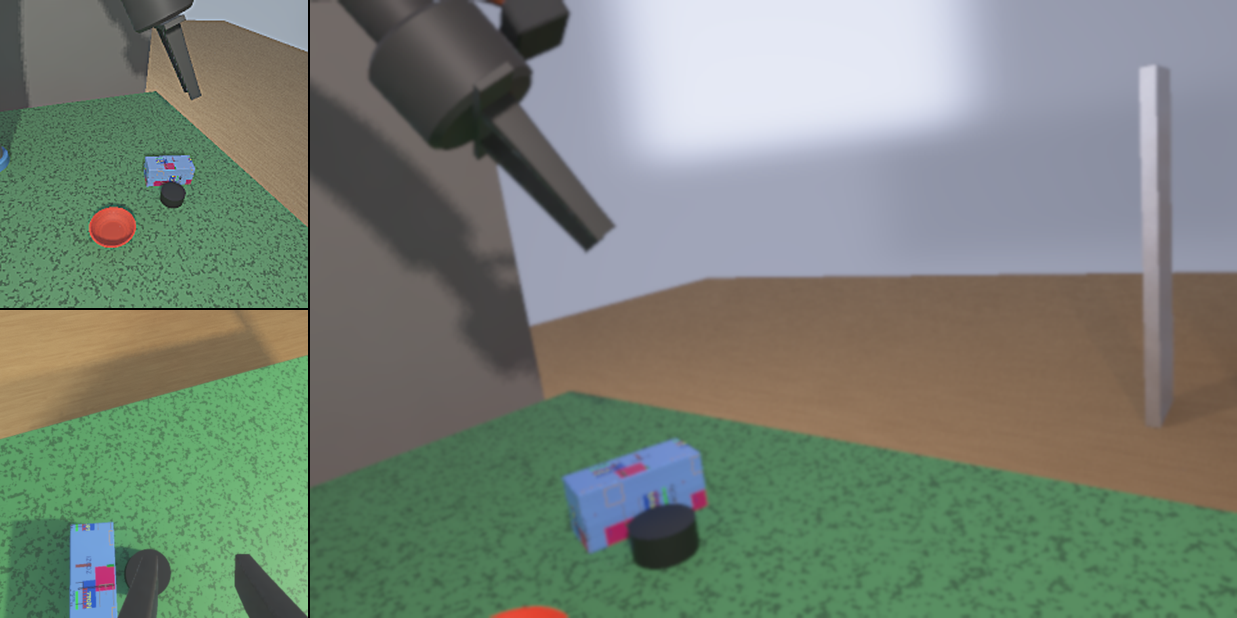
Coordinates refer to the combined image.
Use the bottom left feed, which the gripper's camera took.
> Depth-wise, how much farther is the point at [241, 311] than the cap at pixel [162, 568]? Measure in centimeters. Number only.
113.5
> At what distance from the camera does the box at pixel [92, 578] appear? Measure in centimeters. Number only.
30.2
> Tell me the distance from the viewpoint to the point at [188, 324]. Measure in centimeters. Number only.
137.9
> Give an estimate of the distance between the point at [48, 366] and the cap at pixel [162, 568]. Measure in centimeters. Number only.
105.4
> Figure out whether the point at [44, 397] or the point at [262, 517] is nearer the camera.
point at [262, 517]
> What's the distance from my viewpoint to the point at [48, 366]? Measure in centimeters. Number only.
116.9
